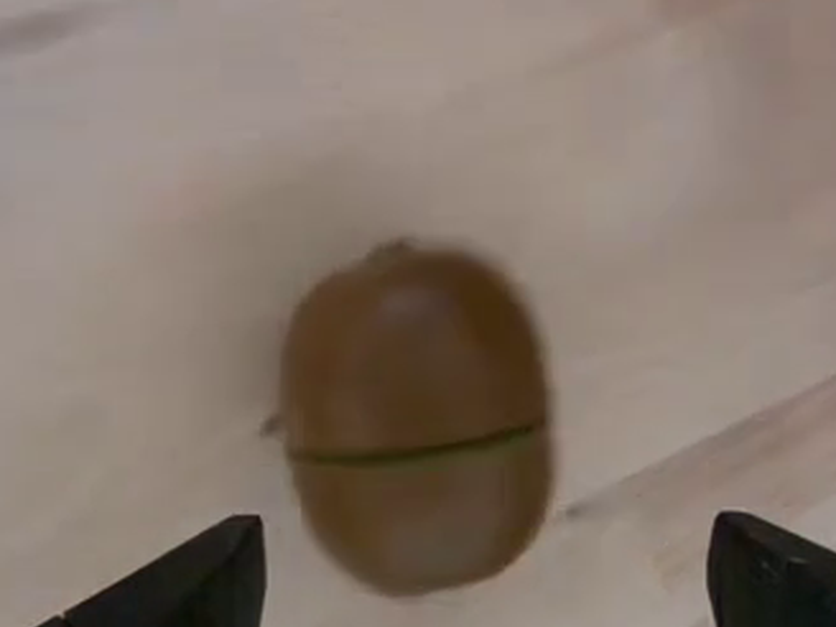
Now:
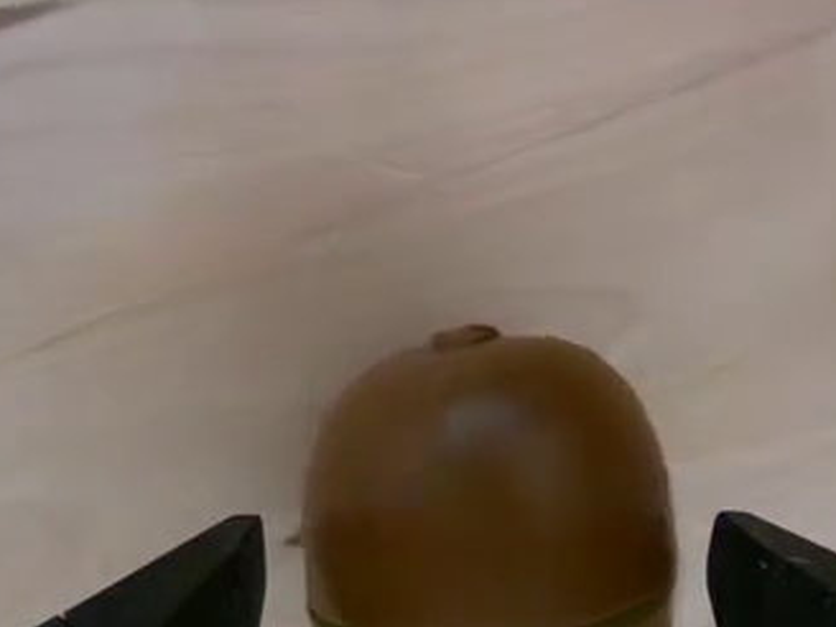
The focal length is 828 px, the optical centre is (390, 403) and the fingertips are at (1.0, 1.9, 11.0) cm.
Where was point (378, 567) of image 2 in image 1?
[331, 403]
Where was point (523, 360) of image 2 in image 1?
[437, 260]
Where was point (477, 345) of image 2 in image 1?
[404, 252]
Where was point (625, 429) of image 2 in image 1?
[515, 305]
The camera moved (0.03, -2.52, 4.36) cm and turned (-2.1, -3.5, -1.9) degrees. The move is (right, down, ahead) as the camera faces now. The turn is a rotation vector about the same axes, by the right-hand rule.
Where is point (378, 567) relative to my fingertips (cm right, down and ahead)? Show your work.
Match in image 1: (331, 403)
Lens distortion: small
Without the rotation = (331, 403) rotated by (2.1, 3.5, 1.9) degrees = (382, 372)
Shift in y = 372 - 567 = -195 px
Pixels from centre = 372 - 403 = -31 px
Depth = (focal length * move down - pixels from centre * move ahead) / shift = (828 * (-2.52) - (-31) * 4.36) / (-195) = (-2086.56 - (-135.16)) / (-195) = -1951.4 / (-195) = 10.0 cm
Right of the camera = (x - centre x) * depth / focal length = (378 - 390) * 10.0 / 828 = -0.1 cm
Down from the camera = (y - centre y) * depth / focal length = (567 - 403) * 10.0 / 828 = 2.0 cm
Offset = (right, down, depth) - fingertips = (-0.1, 2.0, 10.0) - (1.0, 1.9, 11.0) = (-1.1, 0.1, -1.0) cm
Would the fingertips close on that exact spot? yes
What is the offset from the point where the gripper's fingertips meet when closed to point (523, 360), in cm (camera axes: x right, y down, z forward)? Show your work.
Match in image 1: (437, 260)
Lens distortion: small
Without the rotation = (437, 260) rotated by (2.1, 3.5, 1.9) degrees = (494, 230)
Shift in y = 230 - 360 = -130 px
Pixels from centre = 230 - 403 = -173 px
Depth = (focal length * move down - pixels from centre * move ahead) / shift = (828 * (-2.52) - (-173) * 4.36) / (-130) = (-2086.56 - (-754.28)) / (-130) = -1332.28 / (-130) = 10.2 cm
Right of the camera = (x - centre x) * depth / focal length = (523 - 390) * 10.2 / 828 = 1.6 cm
Down from the camera = (y - centre y) * depth / focal length = (360 - 403) * 10.2 / 828 = -0.5 cm
Offset = (right, down, depth) - fingertips = (1.6, -0.5, 10.2) - (1.0, 1.9, 11.0) = (0.6, -2.4, -0.8) cm
Would the fingertips close on that exact spot? no
